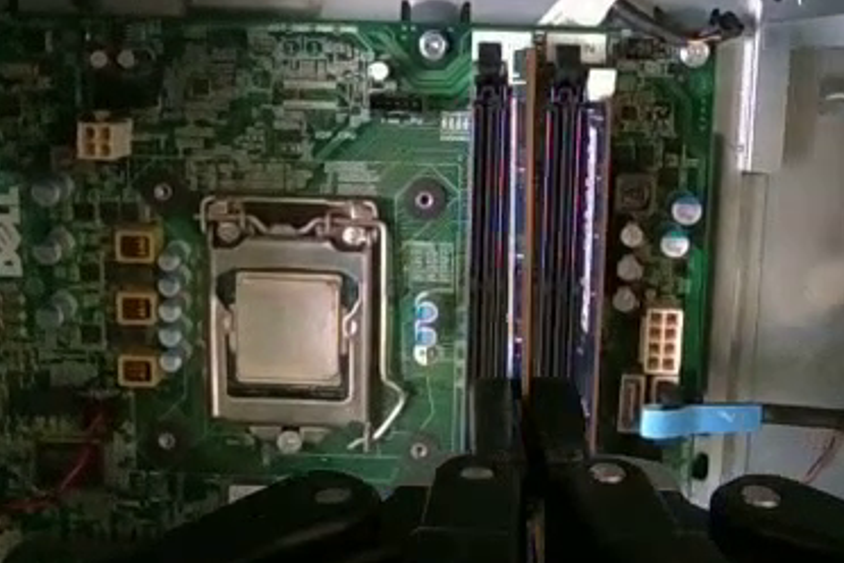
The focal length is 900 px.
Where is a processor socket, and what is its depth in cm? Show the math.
Position in the image: (300, 266)
Edges: (294, 198), (294, 425)
Size in pixels = 425 - 198 = 227 px
Physical size ≈ 6.6 cm
Depth = focal length · physical size / size in pixels = 900 · 6.6 / 227 = 26.2 cm
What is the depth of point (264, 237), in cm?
25.4
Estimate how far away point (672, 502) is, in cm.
11.1
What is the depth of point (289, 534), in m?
0.099
